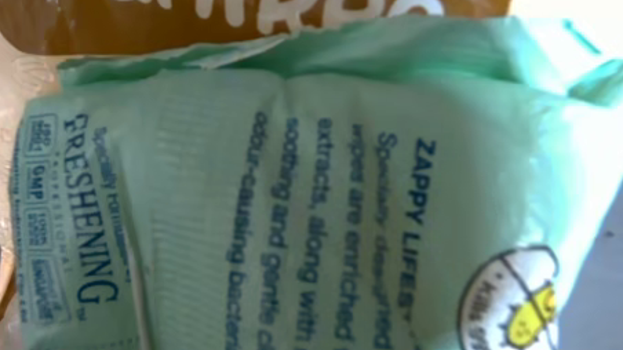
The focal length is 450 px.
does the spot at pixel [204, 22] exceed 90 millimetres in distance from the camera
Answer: Nope.
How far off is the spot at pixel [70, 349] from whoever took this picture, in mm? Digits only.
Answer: 61
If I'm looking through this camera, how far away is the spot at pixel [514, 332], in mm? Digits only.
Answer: 58
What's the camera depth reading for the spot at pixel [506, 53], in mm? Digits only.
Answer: 61
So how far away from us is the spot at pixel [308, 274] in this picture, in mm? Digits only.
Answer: 56
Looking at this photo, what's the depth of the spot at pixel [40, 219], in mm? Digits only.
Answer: 59
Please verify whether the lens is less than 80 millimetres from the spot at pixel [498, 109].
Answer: Yep.
